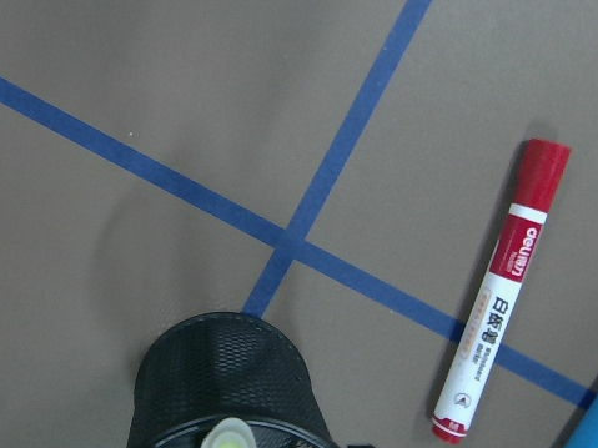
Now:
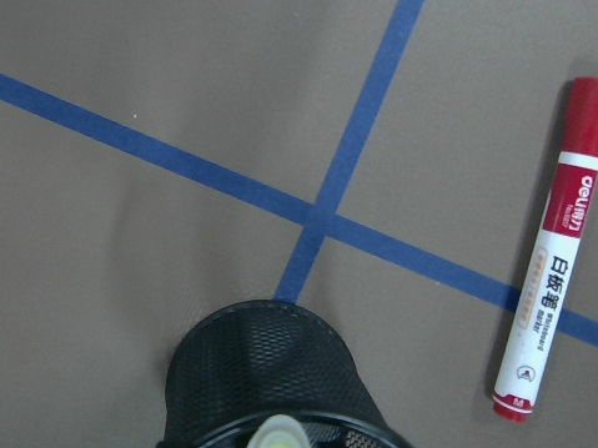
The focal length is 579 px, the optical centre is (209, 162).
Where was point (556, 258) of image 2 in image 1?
[498, 299]
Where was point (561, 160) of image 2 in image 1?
[511, 211]
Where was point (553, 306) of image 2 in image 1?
[492, 341]
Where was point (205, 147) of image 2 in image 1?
[192, 169]
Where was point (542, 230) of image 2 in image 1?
[488, 272]
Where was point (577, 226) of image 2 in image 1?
[519, 272]
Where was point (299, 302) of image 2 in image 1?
[264, 317]
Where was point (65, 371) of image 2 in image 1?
[43, 362]
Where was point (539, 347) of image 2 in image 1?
[477, 377]
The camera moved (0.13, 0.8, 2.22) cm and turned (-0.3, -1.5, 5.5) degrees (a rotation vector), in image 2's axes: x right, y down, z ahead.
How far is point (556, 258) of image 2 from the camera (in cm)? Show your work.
Match in image 1: (498, 299)
Lens distortion: small
Without the rotation = (498, 299) rotated by (0.3, 1.5, -5.5) degrees = (529, 268)
Shift in x = 529 − 556 = -27 px
Pixels from centre = 529 − 209 = 320 px
Depth = (focal length × move right − pixels from centre × move ahead) ÷ shift = (579 × 0.13 − 320 × 2.22) ÷ (-27) = (75.27 − 710.4) ÷ (-27) = -635.13 ÷ (-27) = 23.5 cm
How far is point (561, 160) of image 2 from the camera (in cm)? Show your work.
Match in image 1: (511, 211)
Lens distortion: small
Without the rotation = (511, 211) rotated by (0.3, 1.5, -5.5) degrees = (534, 178)
Shift in x = 534 − 561 = -27 px
Pixels from centre = 534 − 209 = 325 px
Depth = (focal length × move right − pixels from centre × move ahead) ÷ shift = (579 × 0.13 − 325 × 2.22) ÷ (-27) = (75.27 − 721.5) ÷ (-27) = -646.23 ÷ (-27) = 23.9 cm
